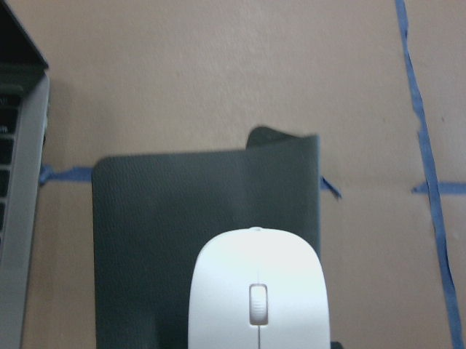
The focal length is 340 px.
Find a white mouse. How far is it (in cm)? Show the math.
Location: (258, 297)
Opposite edges: (191, 288), (325, 288)
Size in pixels = 325 − 191 = 134 px
True size ≈ 5.2 cm
Distance = focal length × true size / size in pixels = 340 × 5.2 / 134 = 13.2 cm
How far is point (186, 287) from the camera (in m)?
0.20
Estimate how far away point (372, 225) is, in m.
0.24
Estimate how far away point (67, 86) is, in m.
0.22
